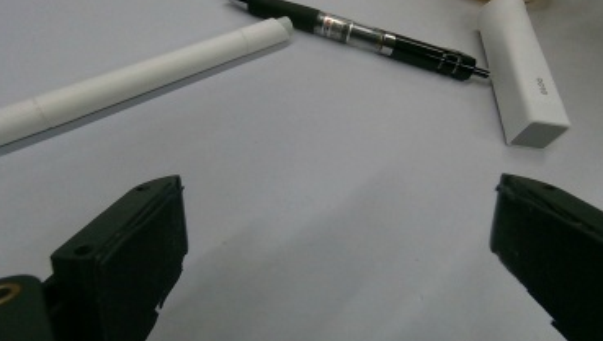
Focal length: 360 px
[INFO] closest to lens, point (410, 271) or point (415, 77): point (410, 271)
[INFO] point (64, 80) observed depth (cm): 16
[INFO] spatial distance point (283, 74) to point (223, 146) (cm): 5
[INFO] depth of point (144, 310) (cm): 7
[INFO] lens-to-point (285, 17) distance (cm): 18
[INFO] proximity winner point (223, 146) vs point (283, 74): point (223, 146)
